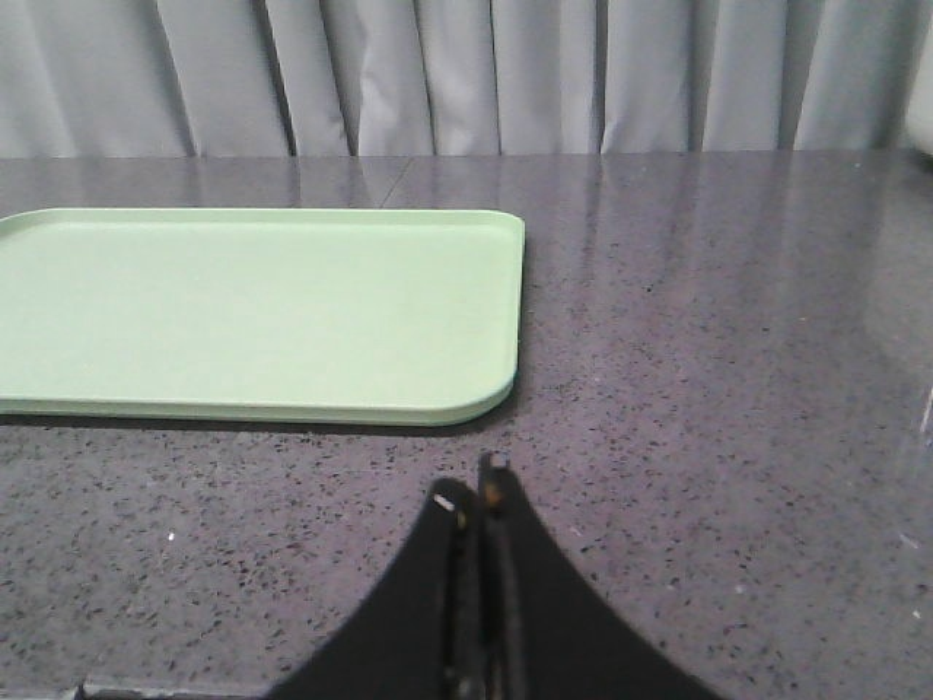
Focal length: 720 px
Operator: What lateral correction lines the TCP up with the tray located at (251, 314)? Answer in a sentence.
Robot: The lateral move that lines the hand up with the tray is 11.8 cm left.
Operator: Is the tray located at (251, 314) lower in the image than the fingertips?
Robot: No.
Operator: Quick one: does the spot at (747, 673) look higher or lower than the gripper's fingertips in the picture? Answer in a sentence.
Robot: In the picture, the spot at (747, 673) appears lower than the gripper's fingertips.
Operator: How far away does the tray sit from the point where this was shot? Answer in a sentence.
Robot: The camera is separated from the tray by 38.8 cm.
